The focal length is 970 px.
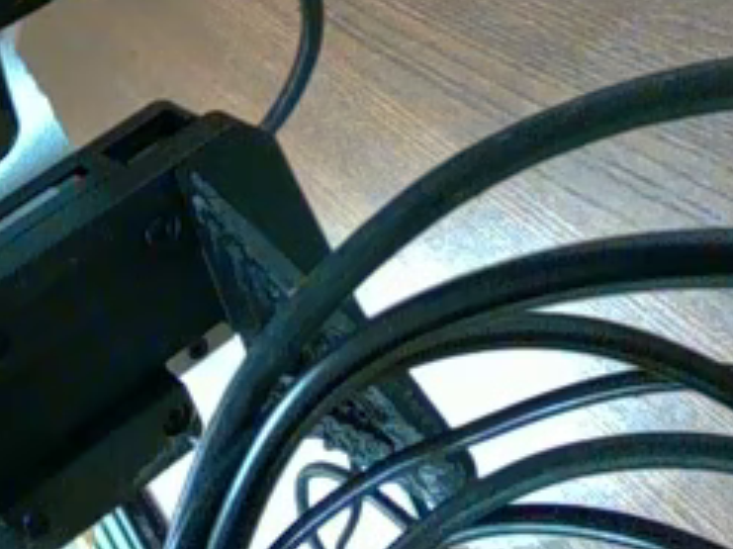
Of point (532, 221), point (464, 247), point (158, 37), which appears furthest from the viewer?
point (158, 37)

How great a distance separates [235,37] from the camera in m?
0.517

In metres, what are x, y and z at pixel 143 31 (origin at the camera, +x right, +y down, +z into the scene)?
(-0.142, -0.154, 0.606)

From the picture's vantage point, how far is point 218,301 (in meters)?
0.203

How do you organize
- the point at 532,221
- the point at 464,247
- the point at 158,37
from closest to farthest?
1. the point at 532,221
2. the point at 464,247
3. the point at 158,37

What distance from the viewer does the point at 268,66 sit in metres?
0.491

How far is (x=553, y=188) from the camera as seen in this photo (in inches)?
13.94

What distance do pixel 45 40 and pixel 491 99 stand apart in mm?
486

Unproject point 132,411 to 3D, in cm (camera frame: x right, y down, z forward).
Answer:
(-5.0, 2.9, 20.1)

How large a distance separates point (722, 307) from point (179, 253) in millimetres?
181

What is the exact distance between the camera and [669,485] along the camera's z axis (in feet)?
1.043

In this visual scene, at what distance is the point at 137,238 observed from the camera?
184 mm

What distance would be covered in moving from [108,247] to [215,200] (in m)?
0.023

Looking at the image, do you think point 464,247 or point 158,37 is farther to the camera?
point 158,37

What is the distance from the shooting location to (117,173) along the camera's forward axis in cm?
18.4

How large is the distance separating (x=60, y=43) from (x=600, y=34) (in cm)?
50.0

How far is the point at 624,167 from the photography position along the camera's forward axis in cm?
33.2

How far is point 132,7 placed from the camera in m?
0.618

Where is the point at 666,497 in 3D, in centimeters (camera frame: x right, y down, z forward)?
(9.2, 7.0, 31.7)

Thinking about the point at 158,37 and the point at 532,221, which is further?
the point at 158,37

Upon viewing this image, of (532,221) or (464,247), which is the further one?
(464,247)

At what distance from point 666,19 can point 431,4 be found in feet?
0.355

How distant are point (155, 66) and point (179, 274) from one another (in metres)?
0.427
